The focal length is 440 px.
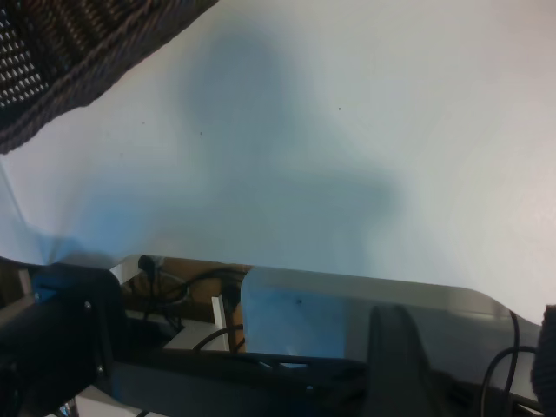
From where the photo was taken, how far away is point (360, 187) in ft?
1.165

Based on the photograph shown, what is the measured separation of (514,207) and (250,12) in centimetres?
24.8

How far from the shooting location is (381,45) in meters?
0.321

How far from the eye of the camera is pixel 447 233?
331 mm

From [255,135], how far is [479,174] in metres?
0.182

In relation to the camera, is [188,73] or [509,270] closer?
[509,270]

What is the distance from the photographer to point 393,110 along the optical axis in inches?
12.95

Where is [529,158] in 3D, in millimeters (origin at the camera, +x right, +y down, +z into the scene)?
(163, -26, 295)

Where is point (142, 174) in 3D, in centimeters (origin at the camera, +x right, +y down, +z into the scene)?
(-14.4, -2.6, 46.6)

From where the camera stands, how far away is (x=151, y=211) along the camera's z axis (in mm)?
474

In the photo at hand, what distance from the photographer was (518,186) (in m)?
0.302

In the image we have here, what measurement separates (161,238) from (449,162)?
0.989 ft

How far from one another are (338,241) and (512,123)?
15.7 cm

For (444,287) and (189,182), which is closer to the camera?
(444,287)

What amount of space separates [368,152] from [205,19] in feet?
0.599

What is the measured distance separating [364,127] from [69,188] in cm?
36.5

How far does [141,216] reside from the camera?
0.483m

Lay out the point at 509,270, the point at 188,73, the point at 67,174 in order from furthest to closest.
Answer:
the point at 67,174 > the point at 188,73 > the point at 509,270

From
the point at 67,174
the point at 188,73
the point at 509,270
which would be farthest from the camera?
the point at 67,174

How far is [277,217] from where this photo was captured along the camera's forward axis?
40.0cm

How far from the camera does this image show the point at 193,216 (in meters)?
0.447

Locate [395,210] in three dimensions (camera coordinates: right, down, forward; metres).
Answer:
(0.089, 0.009, 0.346)
